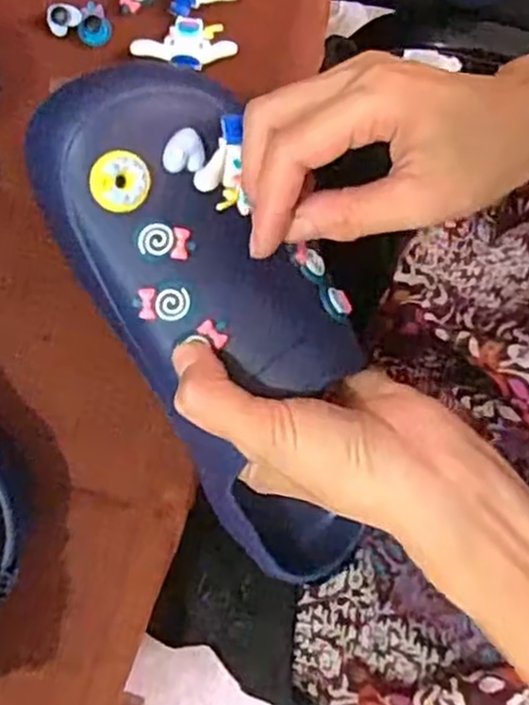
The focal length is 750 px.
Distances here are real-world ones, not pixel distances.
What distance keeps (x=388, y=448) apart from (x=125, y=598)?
0.596 feet

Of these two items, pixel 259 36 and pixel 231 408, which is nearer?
pixel 231 408

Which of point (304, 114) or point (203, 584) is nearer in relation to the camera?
point (304, 114)

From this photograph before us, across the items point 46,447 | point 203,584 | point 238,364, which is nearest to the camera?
point 238,364

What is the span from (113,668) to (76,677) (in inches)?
0.70

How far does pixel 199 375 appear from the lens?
0.289m

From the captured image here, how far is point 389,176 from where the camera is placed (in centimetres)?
29.2

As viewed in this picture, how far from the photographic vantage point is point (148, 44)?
40.4 cm

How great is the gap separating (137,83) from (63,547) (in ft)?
0.754

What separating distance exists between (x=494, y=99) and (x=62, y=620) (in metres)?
0.312

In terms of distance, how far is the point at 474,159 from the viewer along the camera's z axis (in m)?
0.282

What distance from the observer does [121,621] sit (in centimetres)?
39.9

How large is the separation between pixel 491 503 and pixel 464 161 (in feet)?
0.416

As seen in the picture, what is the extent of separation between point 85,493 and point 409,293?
233mm

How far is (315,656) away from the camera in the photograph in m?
0.507

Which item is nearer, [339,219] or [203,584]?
[339,219]

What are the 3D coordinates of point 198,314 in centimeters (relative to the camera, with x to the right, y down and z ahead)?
(-2.8, -1.7, 31.3)

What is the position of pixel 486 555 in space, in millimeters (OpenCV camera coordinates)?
(79, 70, 300)

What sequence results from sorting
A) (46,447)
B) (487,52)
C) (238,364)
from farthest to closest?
1. (487,52)
2. (46,447)
3. (238,364)

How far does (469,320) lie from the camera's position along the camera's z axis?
1.600ft

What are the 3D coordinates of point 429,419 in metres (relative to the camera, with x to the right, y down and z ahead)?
(0.061, 0.023, 0.299)

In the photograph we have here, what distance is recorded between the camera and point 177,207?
12.23 inches

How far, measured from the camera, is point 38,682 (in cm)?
39.0
